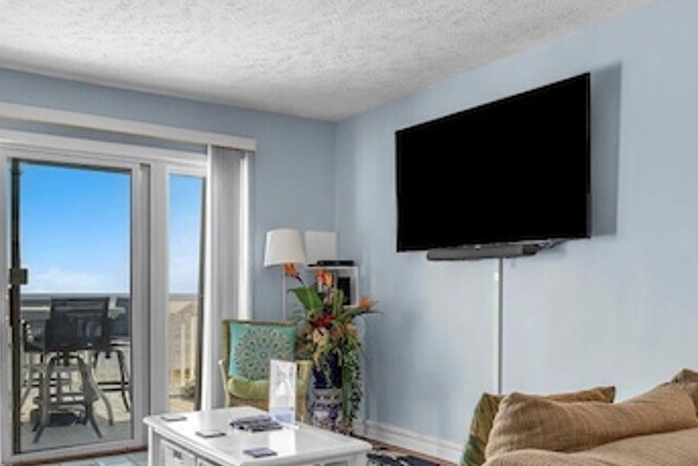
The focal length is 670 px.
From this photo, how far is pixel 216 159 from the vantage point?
4900 mm

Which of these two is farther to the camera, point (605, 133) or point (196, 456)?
point (605, 133)

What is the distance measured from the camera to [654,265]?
335cm

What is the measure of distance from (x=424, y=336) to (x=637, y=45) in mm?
2100

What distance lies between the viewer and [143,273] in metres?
4.63

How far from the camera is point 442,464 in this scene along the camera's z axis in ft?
13.6

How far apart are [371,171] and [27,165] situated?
2396mm

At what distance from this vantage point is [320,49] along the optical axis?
3949 millimetres

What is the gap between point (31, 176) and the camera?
425 centimetres

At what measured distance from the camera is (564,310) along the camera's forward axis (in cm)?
371

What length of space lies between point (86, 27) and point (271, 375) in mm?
2029

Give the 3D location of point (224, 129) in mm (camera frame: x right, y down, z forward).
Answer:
(-915, -743, 4962)

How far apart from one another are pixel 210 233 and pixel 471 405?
2.18 metres

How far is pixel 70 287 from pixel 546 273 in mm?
3003

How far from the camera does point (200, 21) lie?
11.4 feet

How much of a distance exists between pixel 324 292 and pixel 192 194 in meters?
1.25

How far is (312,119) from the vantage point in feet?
17.8

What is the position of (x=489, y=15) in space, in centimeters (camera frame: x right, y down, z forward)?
(68, -106, 354)

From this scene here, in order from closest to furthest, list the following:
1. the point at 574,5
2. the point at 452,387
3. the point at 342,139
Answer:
1. the point at 574,5
2. the point at 452,387
3. the point at 342,139

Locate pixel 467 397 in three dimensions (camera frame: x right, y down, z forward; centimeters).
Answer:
(74, 104, 420)

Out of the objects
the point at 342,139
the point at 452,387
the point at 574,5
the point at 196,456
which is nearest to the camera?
the point at 196,456

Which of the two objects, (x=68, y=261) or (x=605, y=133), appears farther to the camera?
(x=68, y=261)

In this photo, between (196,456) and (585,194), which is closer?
(196,456)
